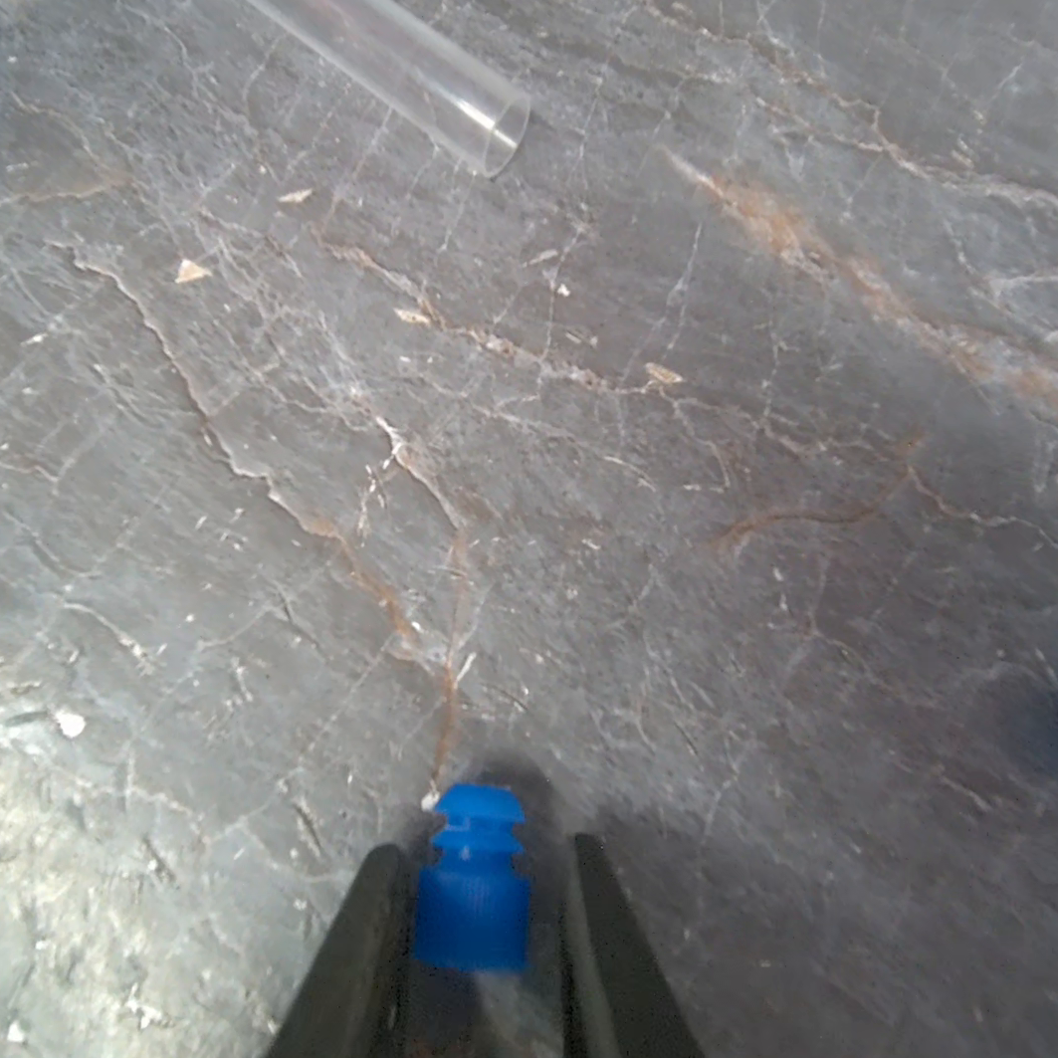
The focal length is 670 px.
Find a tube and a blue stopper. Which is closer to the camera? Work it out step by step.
Tube: pixel (434, 83), depth ≈ 13.7 cm
Blue stopper: pixel (474, 896), depth ≈ 9.1 cm
Depths: 9.1 < 13.7
Closer to the camera: blue stopper
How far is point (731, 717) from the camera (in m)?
0.109
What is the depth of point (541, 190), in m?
0.133
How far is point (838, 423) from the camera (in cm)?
12.3
